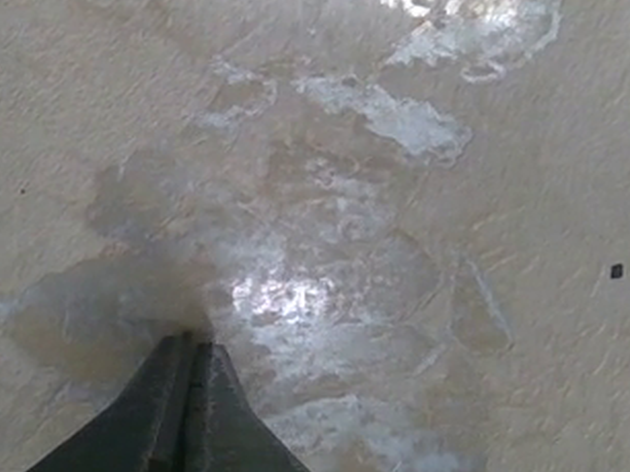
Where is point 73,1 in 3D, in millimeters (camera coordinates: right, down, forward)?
(-40, -39, 128)

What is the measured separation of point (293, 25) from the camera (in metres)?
0.14

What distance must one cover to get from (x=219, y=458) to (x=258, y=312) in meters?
0.06

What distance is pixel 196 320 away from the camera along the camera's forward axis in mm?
149

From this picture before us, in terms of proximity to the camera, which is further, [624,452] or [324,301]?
[624,452]

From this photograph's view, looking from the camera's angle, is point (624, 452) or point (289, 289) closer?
point (289, 289)

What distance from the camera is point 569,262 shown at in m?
0.17

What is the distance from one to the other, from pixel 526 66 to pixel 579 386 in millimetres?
69

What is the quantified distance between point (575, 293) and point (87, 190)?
99 millimetres

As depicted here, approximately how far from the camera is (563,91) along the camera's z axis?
0.15 metres

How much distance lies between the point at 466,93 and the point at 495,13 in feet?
0.05

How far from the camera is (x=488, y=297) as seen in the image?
0.16 meters

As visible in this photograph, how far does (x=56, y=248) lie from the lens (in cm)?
13.9

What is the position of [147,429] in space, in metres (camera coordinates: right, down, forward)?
(-0.021, 0.024, 0.097)

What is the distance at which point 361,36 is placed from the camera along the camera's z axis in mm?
142

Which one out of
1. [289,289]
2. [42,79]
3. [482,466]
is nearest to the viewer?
[42,79]

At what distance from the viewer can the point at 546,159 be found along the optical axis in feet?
0.52

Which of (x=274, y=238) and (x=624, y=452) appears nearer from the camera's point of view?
(x=274, y=238)

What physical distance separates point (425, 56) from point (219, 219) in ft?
0.15

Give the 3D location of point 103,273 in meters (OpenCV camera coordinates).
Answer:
(-0.038, 0.007, 0.142)

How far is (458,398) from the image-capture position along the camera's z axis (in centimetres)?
16.8

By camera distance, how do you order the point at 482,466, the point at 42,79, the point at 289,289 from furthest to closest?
the point at 482,466
the point at 289,289
the point at 42,79

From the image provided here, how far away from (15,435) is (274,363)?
5.1 centimetres
